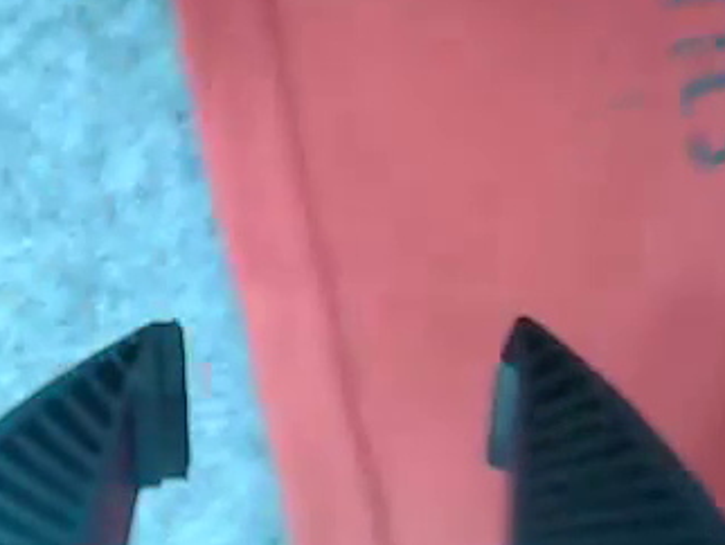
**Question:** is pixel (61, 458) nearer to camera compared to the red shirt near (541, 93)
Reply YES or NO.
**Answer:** YES

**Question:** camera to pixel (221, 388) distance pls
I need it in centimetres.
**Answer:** Roughly 18.9 centimetres

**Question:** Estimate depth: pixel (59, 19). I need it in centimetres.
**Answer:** Roughly 15.9 centimetres

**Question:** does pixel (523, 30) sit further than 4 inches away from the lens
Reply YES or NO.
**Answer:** YES

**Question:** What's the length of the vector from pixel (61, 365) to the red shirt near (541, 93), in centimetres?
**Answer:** Roughly 9.8 centimetres

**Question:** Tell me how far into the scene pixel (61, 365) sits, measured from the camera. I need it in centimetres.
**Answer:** Roughly 18.4 centimetres

